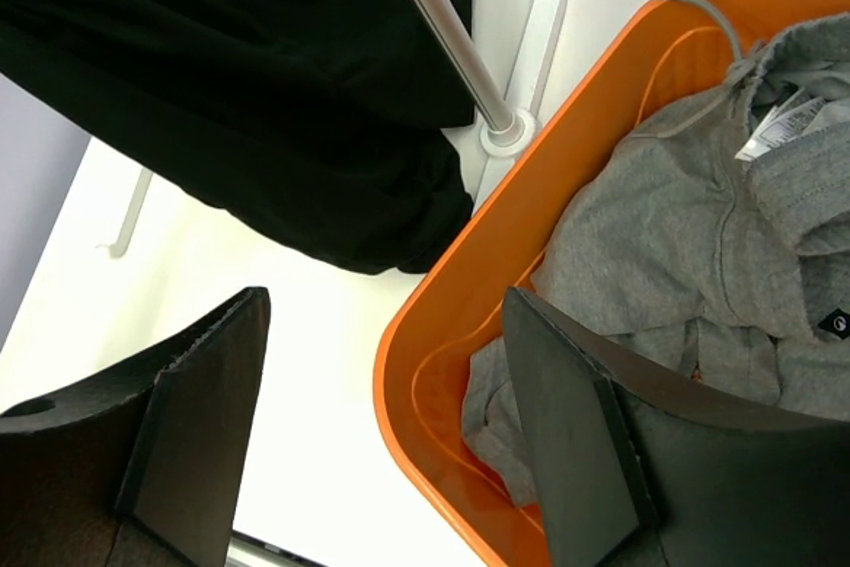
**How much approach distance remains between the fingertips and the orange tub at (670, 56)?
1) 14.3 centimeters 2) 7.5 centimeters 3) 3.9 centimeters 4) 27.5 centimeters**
4

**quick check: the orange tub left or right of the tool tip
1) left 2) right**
2

